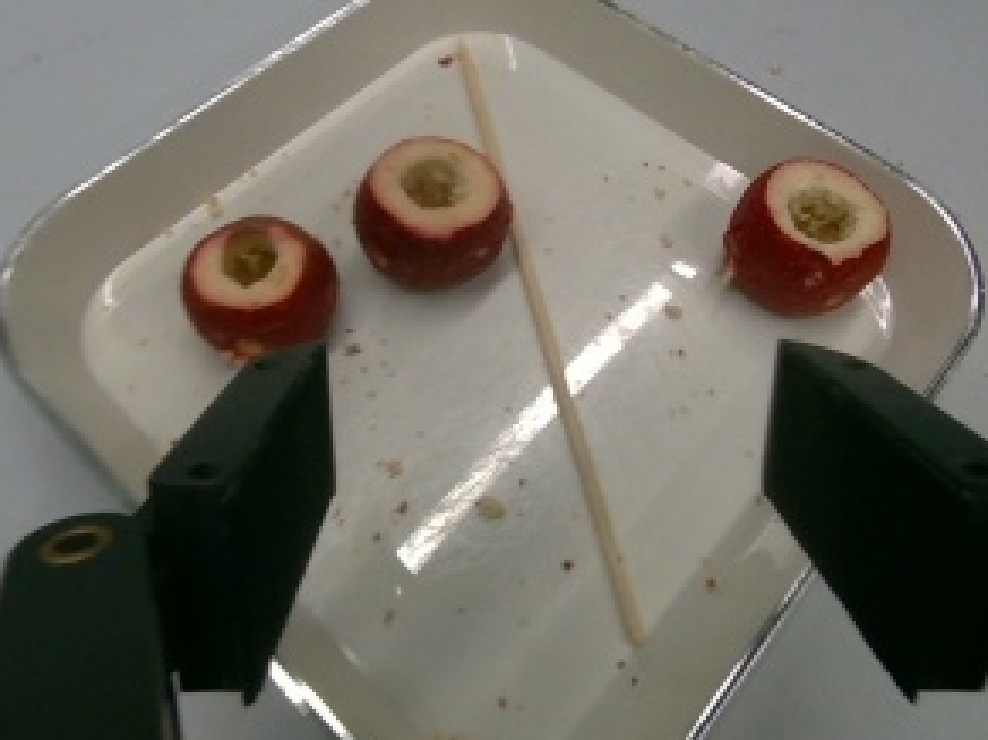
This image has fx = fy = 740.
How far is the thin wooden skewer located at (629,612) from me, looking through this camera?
Roughly 12.6 cm

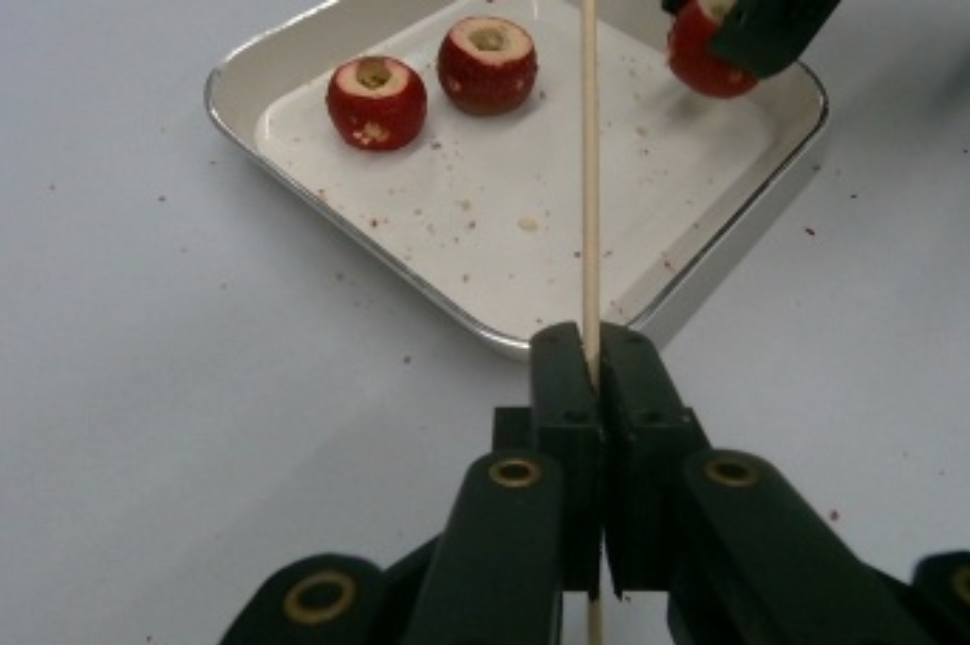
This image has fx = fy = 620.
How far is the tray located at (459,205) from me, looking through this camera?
Roughly 18.0 cm

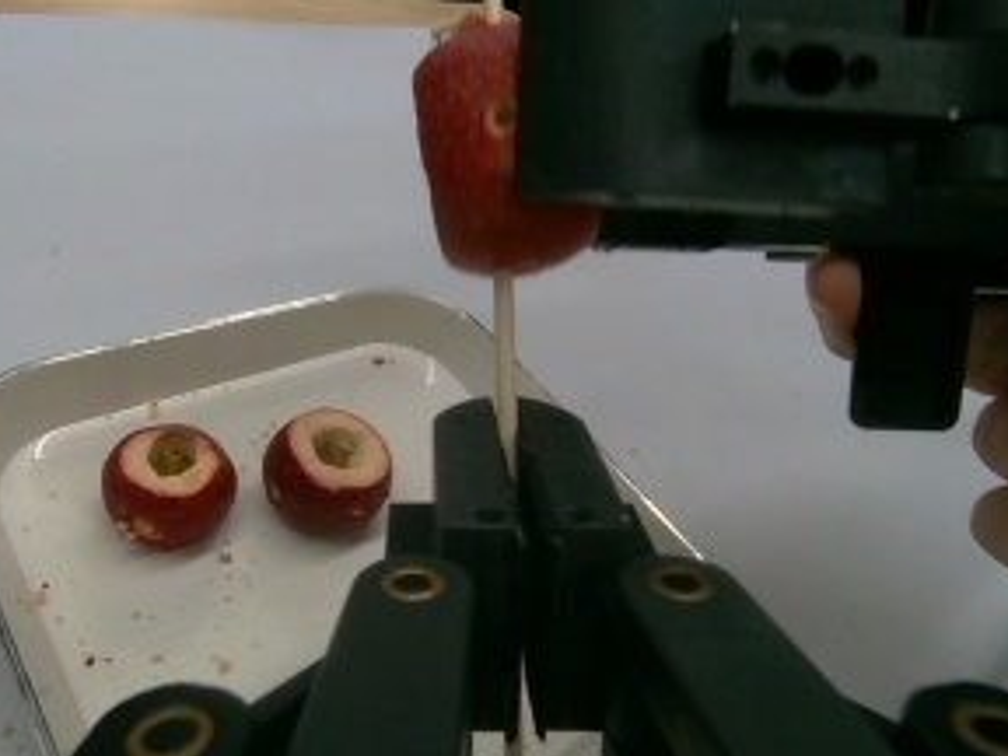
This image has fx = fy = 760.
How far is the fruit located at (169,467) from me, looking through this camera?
Roughly 17.8 cm

